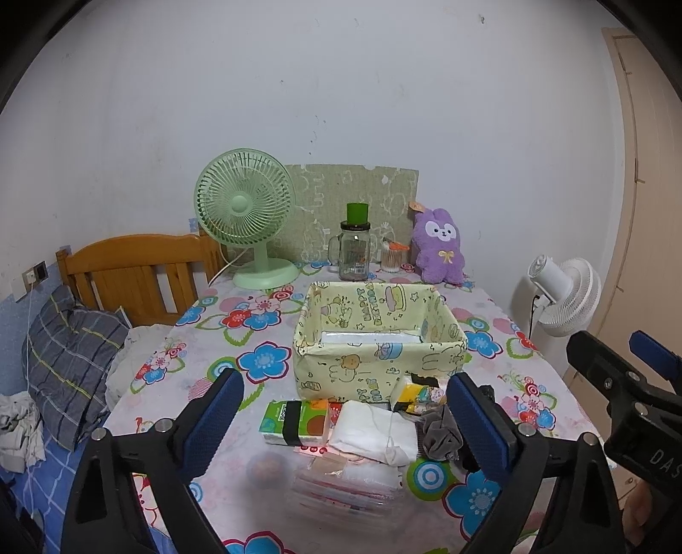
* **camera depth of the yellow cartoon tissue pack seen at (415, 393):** 10.6 in.
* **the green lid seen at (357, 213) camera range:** 23.2 in.
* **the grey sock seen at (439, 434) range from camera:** 8.4 in.
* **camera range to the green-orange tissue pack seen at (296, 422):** 10.1 in.
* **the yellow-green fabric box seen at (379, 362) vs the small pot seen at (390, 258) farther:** The small pot.
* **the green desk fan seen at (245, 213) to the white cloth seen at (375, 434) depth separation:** 9.4 in.
